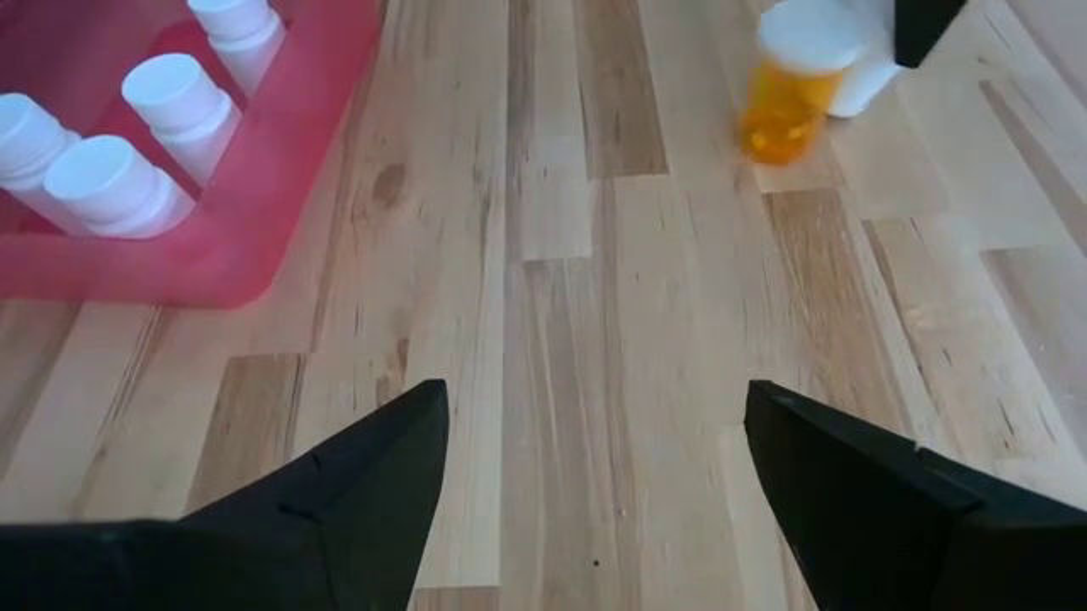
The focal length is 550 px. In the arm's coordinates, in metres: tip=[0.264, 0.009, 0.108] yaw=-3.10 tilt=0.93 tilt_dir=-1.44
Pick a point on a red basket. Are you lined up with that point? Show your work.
Red basket: at (73, 41)
Spot straight below the gripper: (616, 522)
Offset right in the picture ≈ -0.329 m
Offset up in the picture ≈ 0.290 m
Picture right, in the arm's axes = (cos(yaw), sin(yaw)) = (cos(-3.10), sin(-3.10)) = (-0.999, -0.042)
Picture up, in the arm's axes = (-sin(yaw), cos(yaw)) = (0.042, -0.999)
Move = offset right × picture right + offset up × picture up = -0.329 × (-0.999, -0.042) + 0.290 × (0.042, -0.999) = (0.341, -0.276) m
Goal = tip + move = (0.264, 0.009) + (0.341, -0.276) = (0.605, -0.267) m
Length of the move = √(0.341² + (-0.276)²) = 0.439 m
Lined up (within 0.02 m)? 0.439 ≥ 0.02, so no
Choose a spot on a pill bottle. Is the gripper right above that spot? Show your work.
Pill bottle: at (812, 39)
Spot straight below the gripper: (616, 522)
Offset right in the picture ≈ 0.099 m
Offset up in the picture ≈ 0.187 m
Picture right, in the arm's axes = (cos(yaw), sin(yaw)) = (cos(-3.10), sin(-3.10)) = (-0.999, -0.042)
Picture up, in the arm's axes = (-sin(yaw), cos(yaw)) = (0.042, -0.999)
Move = offset right × picture right + offset up × picture up = 0.099 × (-0.999, -0.042) + 0.187 × (0.042, -0.999) = (-0.091, -0.191) m
Goal = tip + move = (0.264, 0.009) + (-0.091, -0.191) = (0.173, -0.182) m
Length of the move = √((-0.091)² + (-0.191)²) = 0.212 m
Lined up (within 0.02 m)? 0.212 ≥ 0.02, so no
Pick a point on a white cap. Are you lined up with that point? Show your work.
White cap: at (172, 94)
Spot straight below the gripper: (616, 522)
Offset right in the picture ≈ -0.189 m
Offset up in the picture ≈ 0.172 m
Picture right, in the arm's axes = (cos(yaw), sin(yaw)) = (cos(-3.10), sin(-3.10)) = (-0.999, -0.042)
Picture up, in the arm's axes = (-sin(yaw), cos(yaw)) = (0.042, -0.999)
Move = offset right × picture right + offset up × picture up = -0.189 × (-0.999, -0.042) + 0.172 × (0.042, -0.999) = (0.196, -0.164) m
Goal = tip + move = (0.264, 0.009) + (0.196, -0.164) = (0.460, -0.155) m
Length of the move = √(0.196² + (-0.164)²) = 0.256 m
Lined up (within 0.02 m)? 0.256 ≥ 0.02, so no
